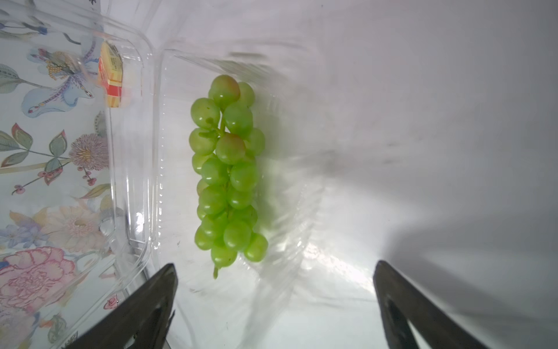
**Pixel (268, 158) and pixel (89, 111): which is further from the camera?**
Pixel (89, 111).

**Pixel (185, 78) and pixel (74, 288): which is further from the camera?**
Pixel (74, 288).

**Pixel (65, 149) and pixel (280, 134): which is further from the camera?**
Pixel (65, 149).

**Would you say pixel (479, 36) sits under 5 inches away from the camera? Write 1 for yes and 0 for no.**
1

